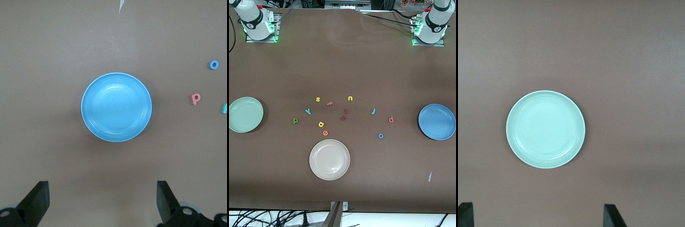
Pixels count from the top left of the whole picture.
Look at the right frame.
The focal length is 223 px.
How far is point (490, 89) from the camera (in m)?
0.567
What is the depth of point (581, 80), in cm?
55.3
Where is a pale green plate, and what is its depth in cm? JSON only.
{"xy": [546, 129], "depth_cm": 57.2}
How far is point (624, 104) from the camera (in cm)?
55.7
